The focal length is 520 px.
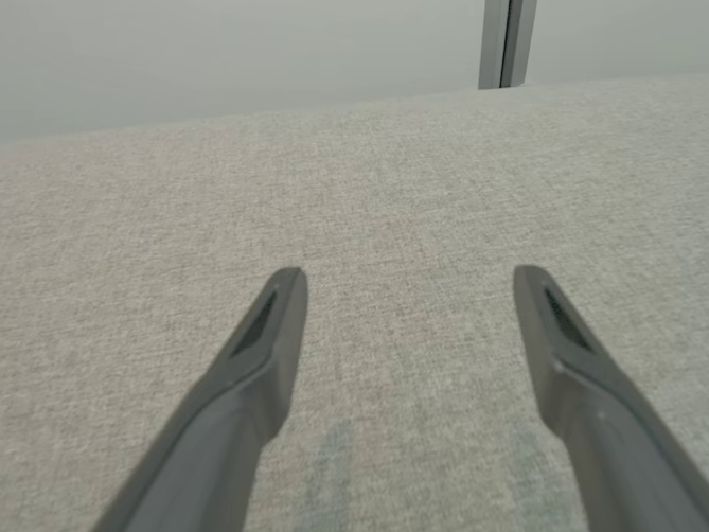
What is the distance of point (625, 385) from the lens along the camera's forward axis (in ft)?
0.228

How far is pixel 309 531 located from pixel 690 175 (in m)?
0.214

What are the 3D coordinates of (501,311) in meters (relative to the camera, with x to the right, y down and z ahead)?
(0.048, 0.015, 0.164)

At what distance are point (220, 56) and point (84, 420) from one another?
483mm

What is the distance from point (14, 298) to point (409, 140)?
0.585 feet

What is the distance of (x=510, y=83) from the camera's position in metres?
0.630

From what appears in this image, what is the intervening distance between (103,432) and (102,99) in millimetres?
510

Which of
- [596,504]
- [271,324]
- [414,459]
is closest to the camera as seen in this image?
[596,504]

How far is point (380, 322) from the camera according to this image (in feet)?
0.542

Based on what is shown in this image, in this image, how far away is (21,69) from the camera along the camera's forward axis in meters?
0.535

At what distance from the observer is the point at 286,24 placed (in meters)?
0.540

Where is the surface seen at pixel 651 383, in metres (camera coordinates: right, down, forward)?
(0.084, 0.034, 0.139)

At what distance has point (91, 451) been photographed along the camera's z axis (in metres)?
0.143

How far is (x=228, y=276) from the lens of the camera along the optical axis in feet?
0.619

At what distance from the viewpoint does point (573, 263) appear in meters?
0.177

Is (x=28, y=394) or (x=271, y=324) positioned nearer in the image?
(x=271, y=324)

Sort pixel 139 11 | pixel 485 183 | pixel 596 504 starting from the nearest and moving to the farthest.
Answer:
pixel 596 504
pixel 485 183
pixel 139 11

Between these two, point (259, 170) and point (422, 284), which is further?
point (259, 170)

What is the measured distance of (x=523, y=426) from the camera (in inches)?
5.28

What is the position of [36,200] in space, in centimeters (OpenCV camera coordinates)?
(-14.2, -2.9, 24.7)

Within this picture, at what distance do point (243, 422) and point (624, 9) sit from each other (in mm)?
690

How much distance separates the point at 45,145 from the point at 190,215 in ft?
0.490
